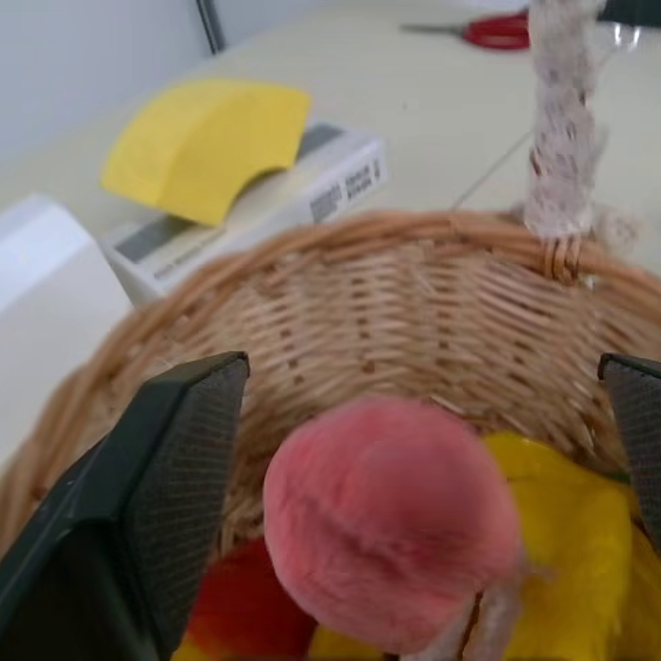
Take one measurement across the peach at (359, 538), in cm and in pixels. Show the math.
Actual size: about 6.2 cm
Opposite edges: (291, 595), (479, 441)
Apparent size = sqrt((479 - 291)^2 + (595 - 441)^2) = 243 px
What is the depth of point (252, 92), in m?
0.319
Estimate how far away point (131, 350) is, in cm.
18.1
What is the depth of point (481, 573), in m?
0.127
